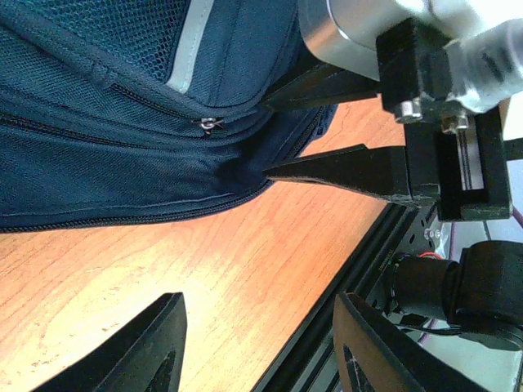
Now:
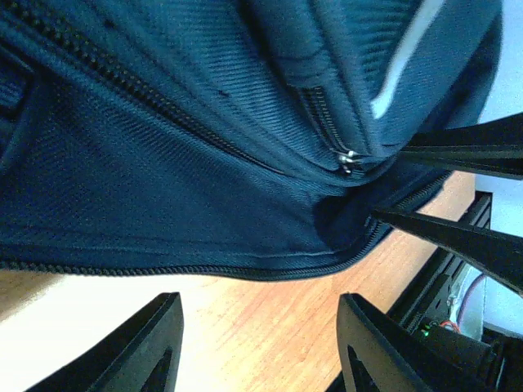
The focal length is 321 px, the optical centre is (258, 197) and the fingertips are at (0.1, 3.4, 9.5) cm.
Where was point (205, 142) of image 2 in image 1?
[65, 138]
